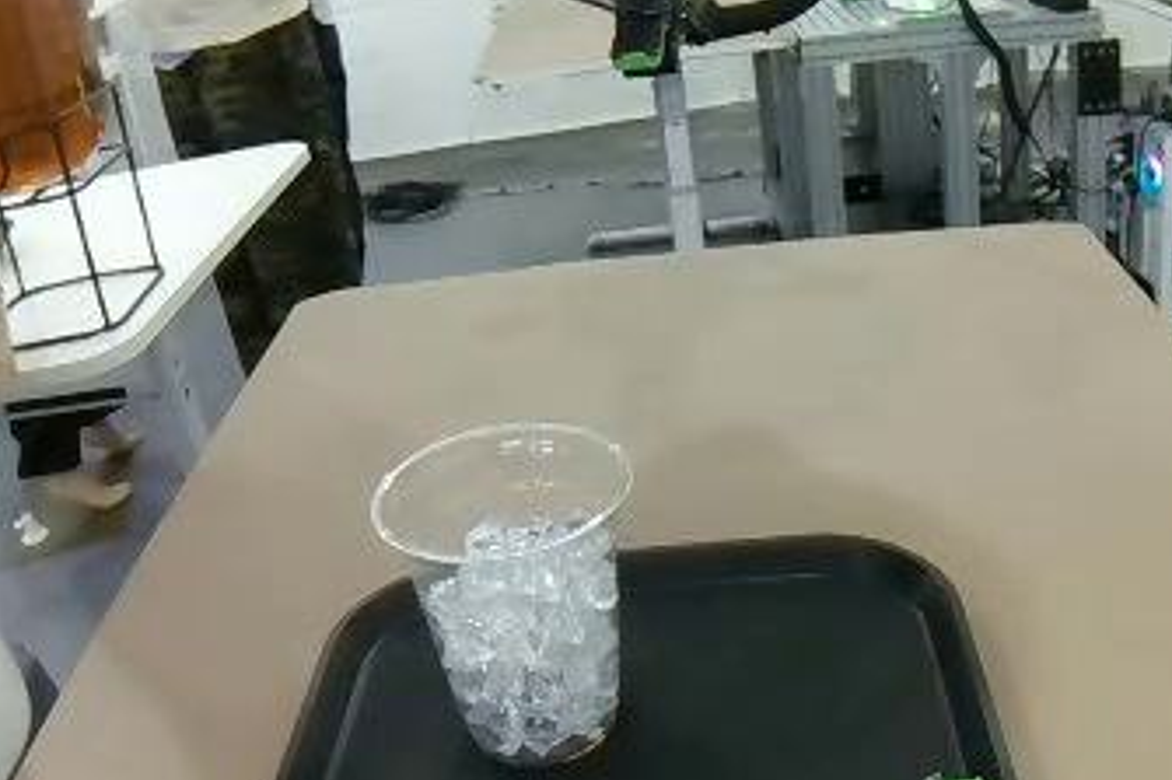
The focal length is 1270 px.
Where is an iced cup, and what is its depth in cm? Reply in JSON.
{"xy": [512, 599], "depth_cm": 42.9}
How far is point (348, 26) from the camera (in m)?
3.787
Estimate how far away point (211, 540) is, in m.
0.652
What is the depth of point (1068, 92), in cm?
224.2
